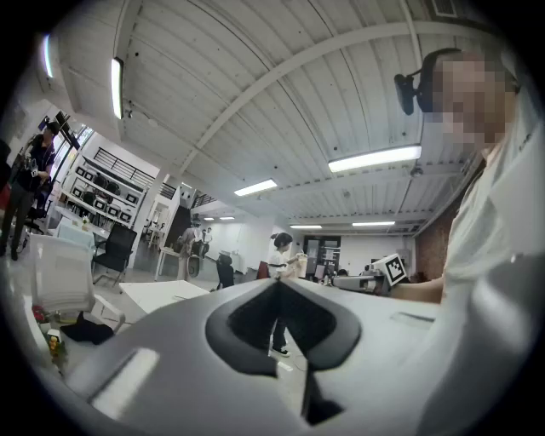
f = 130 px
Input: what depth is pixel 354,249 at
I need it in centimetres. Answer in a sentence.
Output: Pixel 354,249 is at a depth of 477 cm.
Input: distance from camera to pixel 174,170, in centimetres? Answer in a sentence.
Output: The scene depth at pixel 174,170 is 296 cm.
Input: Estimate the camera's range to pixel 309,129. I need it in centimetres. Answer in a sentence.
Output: Pixel 309,129 lies at roughly 156 cm from the camera.
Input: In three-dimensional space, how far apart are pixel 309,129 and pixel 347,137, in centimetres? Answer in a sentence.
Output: Pixel 309,129 and pixel 347,137 are 57 cm apart.
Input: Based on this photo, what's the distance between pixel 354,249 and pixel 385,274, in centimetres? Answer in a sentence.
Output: The segment joining pixel 354,249 and pixel 385,274 has a length of 562 cm.
